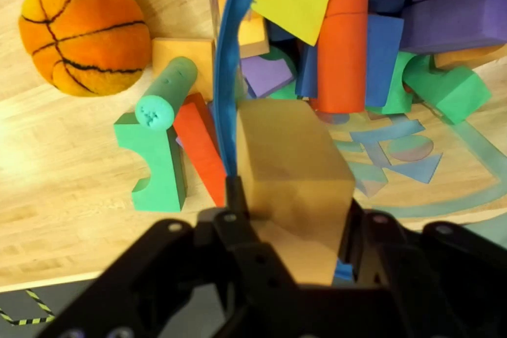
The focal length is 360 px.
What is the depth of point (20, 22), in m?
0.38
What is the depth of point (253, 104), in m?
0.19
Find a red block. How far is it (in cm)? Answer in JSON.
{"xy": [202, 150], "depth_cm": 43.7}
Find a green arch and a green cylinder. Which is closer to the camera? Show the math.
Green arch: pixel (160, 169), depth: about 51.0 cm
Green cylinder: pixel (165, 93), depth: about 33.6 cm
Comparison: 33.6 < 51.0
Closer to the camera: green cylinder
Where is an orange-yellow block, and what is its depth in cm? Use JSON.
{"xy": [297, 143], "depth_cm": 15.2}
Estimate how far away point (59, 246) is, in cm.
69.6
